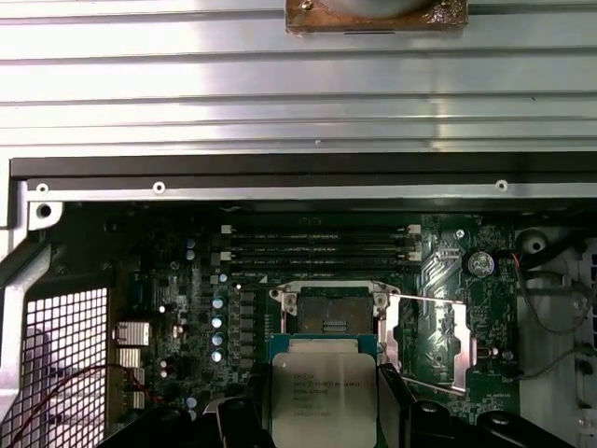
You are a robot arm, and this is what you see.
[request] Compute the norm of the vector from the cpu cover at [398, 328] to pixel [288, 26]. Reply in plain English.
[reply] Estimated: 27.0 centimeters.
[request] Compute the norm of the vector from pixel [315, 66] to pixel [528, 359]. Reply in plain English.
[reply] Estimated: 30.4 centimeters.
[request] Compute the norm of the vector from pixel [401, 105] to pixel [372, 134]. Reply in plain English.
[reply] Estimated: 3.7 centimeters.
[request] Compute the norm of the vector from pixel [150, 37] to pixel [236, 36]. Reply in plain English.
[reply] Estimated: 8.0 centimeters.
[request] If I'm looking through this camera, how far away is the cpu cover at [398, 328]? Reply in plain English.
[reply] Roughly 28.9 centimeters.
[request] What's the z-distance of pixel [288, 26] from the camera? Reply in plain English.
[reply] Maybe 32.0 centimeters.
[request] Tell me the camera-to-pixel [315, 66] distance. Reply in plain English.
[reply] I'd estimate 32.7 centimeters.
